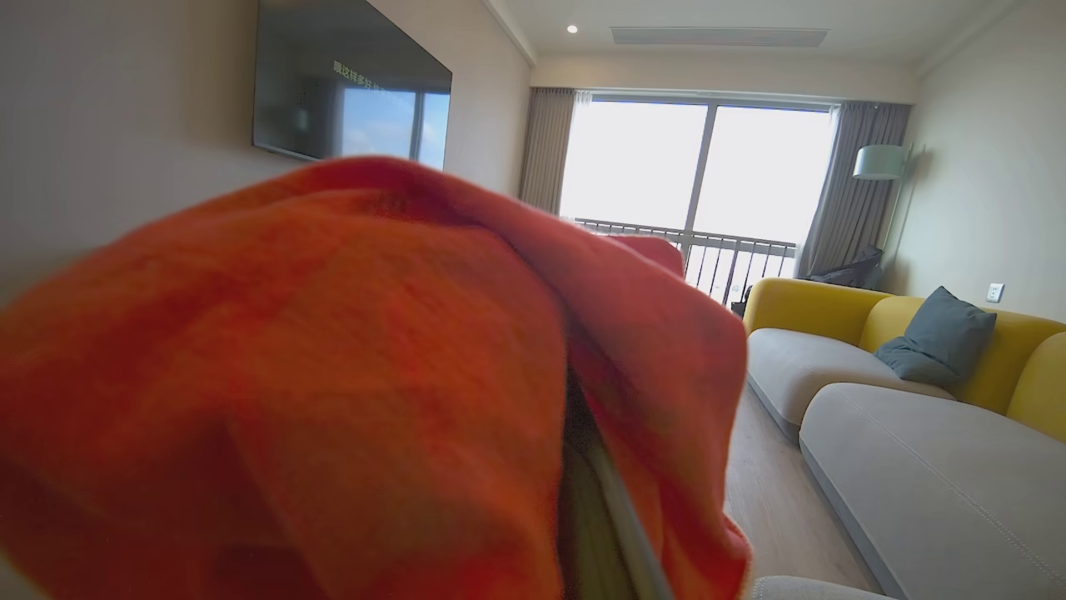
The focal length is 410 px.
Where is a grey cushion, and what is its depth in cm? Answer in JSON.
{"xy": [936, 332], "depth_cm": 147.4}
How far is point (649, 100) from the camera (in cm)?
357.1
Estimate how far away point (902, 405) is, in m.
1.134
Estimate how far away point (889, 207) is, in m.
2.923
